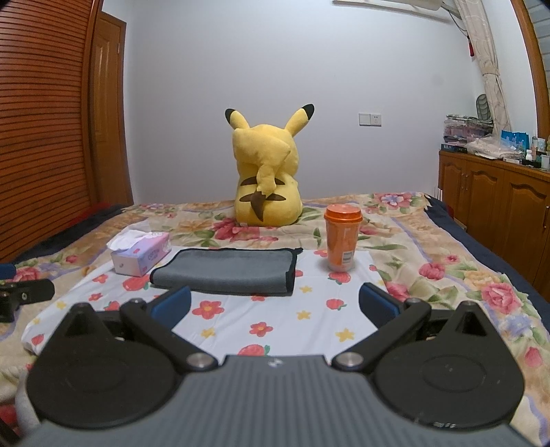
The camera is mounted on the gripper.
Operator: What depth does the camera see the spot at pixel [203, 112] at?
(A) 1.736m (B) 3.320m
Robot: A
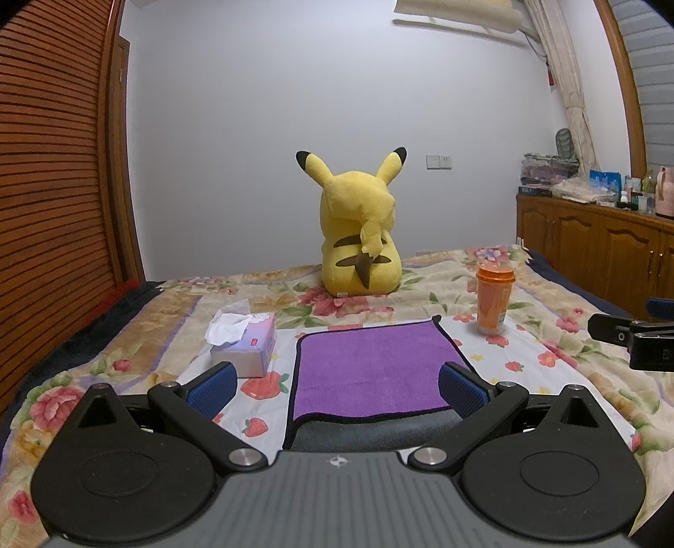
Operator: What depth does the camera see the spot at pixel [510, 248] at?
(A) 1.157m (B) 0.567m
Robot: A
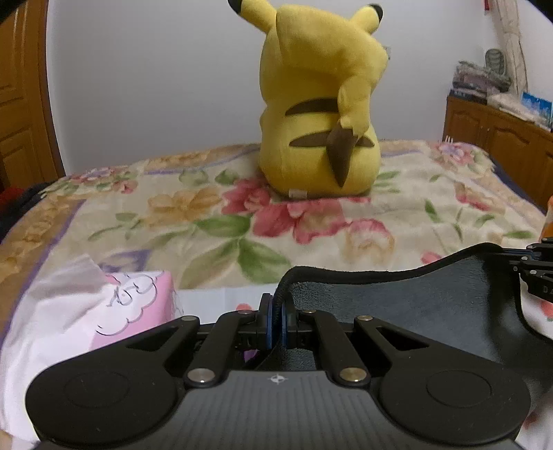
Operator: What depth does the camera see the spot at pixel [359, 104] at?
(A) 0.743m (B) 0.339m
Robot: B
